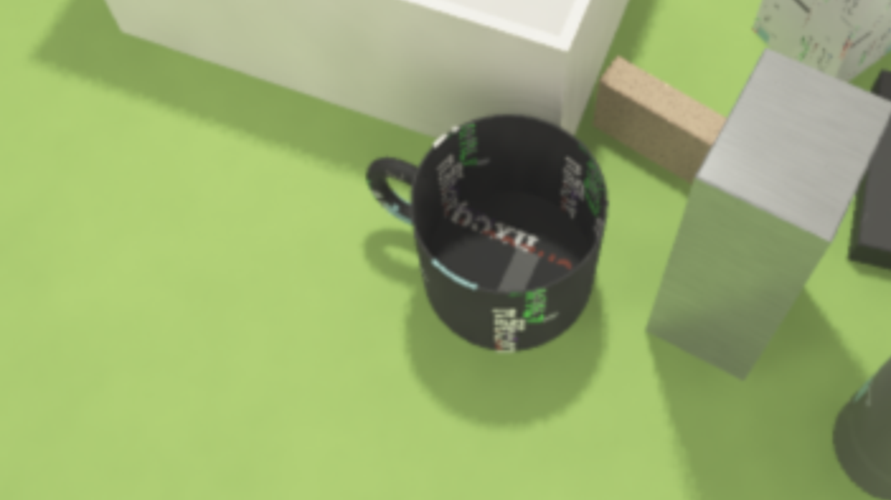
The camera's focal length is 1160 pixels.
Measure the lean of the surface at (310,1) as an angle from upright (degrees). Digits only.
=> 0
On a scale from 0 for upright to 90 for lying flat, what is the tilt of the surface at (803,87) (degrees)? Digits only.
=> 90
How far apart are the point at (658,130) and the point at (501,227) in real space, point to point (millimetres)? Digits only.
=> 94
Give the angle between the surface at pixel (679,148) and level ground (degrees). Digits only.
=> 90
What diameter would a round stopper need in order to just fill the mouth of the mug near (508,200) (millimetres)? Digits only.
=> 86
